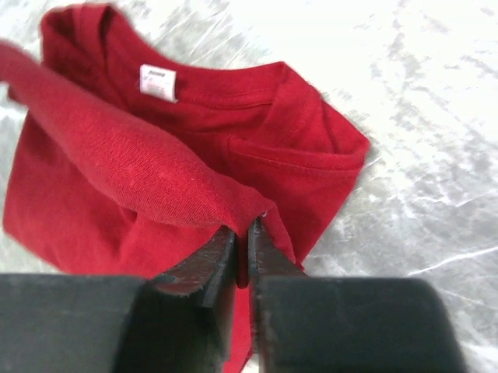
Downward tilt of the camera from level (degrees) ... 67
